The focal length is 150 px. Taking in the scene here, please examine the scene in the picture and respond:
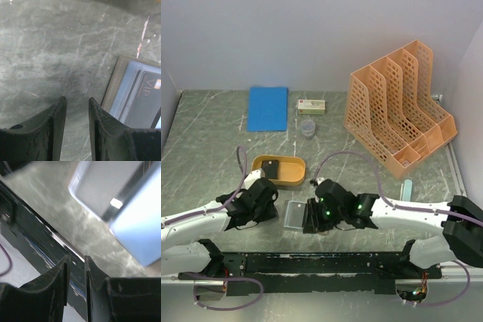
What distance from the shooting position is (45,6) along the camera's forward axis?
0.391 ft

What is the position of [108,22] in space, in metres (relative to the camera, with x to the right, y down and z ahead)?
(0.026, -0.054, 0.138)

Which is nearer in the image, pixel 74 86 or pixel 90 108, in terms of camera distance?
pixel 90 108

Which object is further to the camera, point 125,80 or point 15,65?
point 125,80

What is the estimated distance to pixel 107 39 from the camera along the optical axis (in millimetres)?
144

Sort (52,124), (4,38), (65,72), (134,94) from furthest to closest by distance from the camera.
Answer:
(134,94) → (65,72) → (4,38) → (52,124)

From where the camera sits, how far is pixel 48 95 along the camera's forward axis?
146mm

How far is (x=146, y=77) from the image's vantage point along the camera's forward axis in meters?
0.162

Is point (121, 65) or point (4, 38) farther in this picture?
point (121, 65)

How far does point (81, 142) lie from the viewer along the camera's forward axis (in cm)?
17.9

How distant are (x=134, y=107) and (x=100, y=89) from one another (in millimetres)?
46

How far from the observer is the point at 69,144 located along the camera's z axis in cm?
17.5

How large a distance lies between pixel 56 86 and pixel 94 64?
43mm

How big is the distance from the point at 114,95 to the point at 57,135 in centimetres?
8.0

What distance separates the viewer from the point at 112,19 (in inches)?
5.46

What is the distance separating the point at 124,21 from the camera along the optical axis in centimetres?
14.2

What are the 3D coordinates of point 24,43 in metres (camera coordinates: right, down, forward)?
(-0.046, -0.031, 0.124)

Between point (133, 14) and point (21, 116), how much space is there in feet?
0.480

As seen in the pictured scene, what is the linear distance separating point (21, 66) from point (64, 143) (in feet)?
0.325

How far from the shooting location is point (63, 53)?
0.136m

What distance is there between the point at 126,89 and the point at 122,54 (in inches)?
1.51

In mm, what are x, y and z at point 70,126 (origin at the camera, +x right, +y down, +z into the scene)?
(-11, 51, 166)

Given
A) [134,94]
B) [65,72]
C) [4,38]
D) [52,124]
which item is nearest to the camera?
[52,124]
